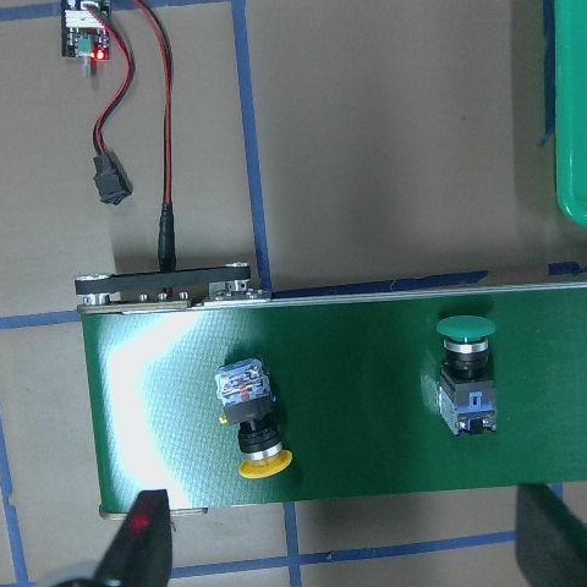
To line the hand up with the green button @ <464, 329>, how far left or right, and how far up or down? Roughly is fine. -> right: 4 in, then up: 0 in
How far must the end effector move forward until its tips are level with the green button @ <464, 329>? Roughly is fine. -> 9 in
